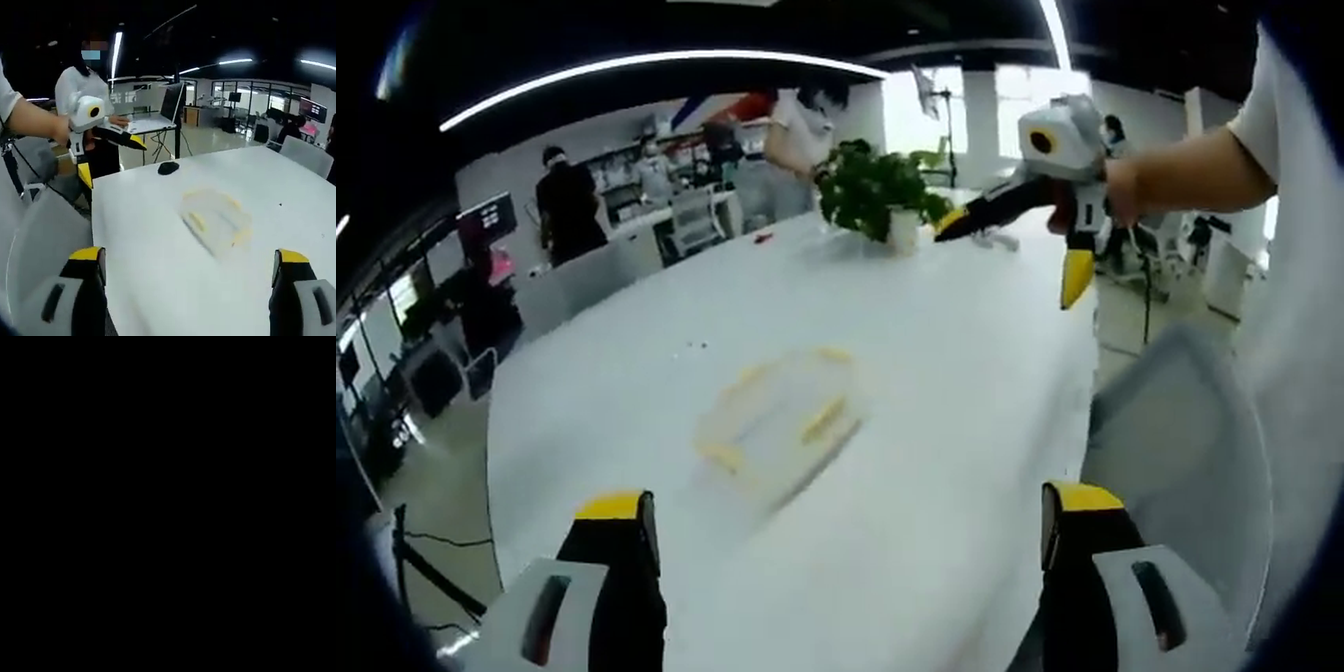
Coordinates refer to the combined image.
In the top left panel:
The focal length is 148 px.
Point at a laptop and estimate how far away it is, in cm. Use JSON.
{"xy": [152, 119], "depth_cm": 91.6}
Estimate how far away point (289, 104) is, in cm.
389.0
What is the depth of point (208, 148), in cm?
316.3
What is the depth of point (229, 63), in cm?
432.3
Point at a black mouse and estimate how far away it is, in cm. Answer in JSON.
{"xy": [168, 168], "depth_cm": 61.8}
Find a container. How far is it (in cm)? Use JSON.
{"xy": [215, 217], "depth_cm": 41.0}
